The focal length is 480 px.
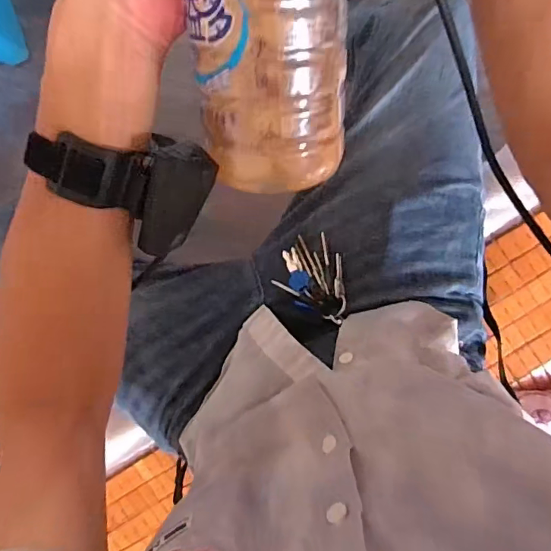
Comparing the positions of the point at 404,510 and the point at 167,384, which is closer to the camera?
the point at 404,510

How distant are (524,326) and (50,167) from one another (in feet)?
1.849

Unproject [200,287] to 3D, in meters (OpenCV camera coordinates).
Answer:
(-0.090, 0.014, 0.573)

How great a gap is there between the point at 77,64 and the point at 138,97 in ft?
0.115

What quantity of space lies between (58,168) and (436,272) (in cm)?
38.1

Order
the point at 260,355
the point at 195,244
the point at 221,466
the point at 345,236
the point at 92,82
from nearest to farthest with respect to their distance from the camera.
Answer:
the point at 92,82
the point at 221,466
the point at 260,355
the point at 345,236
the point at 195,244

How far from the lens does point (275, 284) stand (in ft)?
1.673

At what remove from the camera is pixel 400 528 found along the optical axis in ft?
0.834

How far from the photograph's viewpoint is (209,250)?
0.954 metres

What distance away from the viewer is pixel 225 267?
57.0cm

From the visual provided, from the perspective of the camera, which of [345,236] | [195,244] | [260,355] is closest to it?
[260,355]

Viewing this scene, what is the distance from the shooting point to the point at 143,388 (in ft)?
1.765

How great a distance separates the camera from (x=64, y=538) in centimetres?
25.1

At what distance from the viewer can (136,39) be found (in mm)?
256

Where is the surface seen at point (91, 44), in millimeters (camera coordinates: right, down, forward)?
(-96, -120, 249)

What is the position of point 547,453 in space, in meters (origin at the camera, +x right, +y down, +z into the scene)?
(0.130, 0.085, 0.228)

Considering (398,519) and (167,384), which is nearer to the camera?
(398,519)

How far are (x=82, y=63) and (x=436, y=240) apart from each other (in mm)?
384

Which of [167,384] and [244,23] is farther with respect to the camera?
[167,384]

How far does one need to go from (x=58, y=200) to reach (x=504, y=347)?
0.553 m

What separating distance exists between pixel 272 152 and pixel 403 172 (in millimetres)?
287

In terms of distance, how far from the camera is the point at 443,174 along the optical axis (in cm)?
51.6

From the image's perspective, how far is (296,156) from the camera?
0.281 metres
